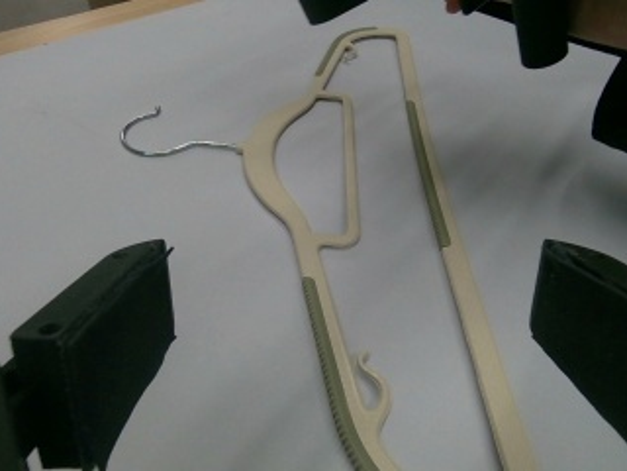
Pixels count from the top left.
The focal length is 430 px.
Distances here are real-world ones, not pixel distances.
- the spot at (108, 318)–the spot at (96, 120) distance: 25.9 centimetres
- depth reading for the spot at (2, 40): 39.1 centimetres
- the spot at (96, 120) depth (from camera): 28.4 centimetres
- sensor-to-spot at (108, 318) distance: 7.0 centimetres
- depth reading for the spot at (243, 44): 37.8 centimetres
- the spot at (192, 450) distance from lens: 15.3 centimetres
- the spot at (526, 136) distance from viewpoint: 31.1 centimetres
